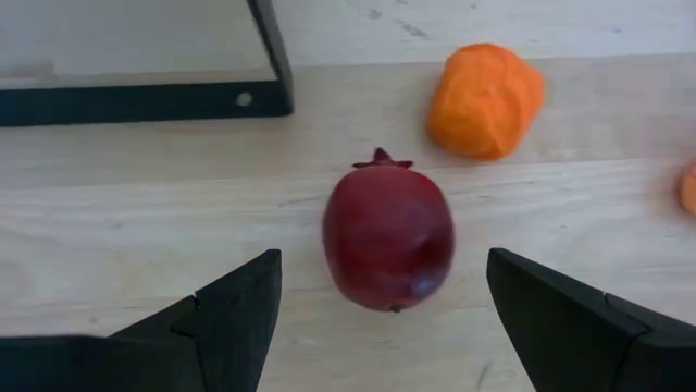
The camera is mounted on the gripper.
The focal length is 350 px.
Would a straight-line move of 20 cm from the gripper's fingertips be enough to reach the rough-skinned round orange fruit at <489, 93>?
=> Yep.
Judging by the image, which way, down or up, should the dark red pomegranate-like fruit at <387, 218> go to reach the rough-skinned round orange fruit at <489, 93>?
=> Up.
